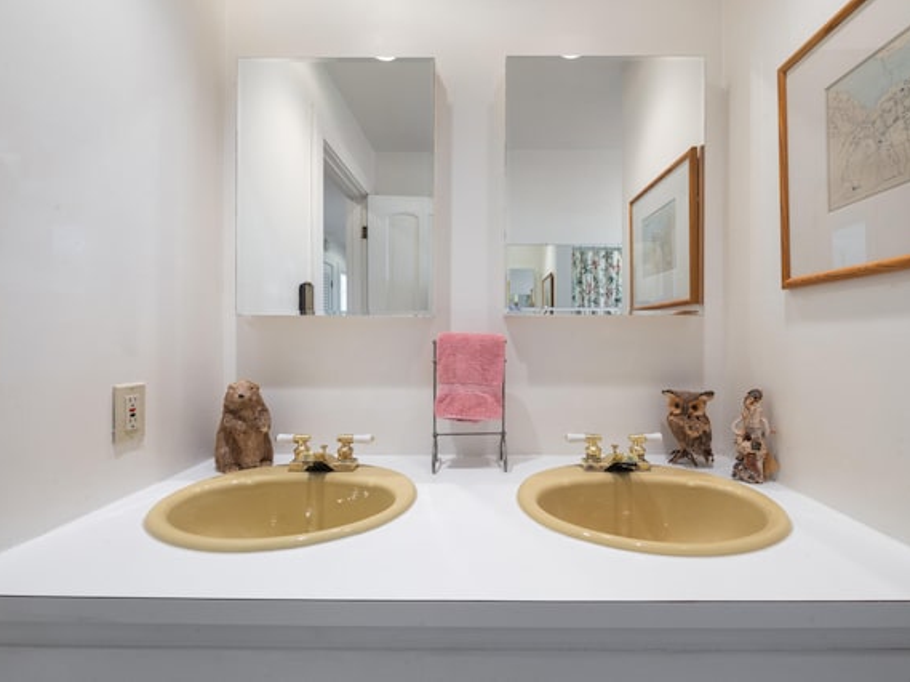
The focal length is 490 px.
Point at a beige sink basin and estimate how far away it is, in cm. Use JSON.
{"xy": [653, 511], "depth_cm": 98.3}
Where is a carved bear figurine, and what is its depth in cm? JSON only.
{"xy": [243, 429], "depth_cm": 102.6}
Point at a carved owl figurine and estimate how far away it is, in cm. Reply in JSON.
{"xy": [690, 426], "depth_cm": 105.6}
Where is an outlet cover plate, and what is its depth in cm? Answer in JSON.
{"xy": [128, 413], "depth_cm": 87.8}
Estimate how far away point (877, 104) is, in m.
0.777
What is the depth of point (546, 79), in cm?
111.3
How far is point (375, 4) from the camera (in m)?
1.134
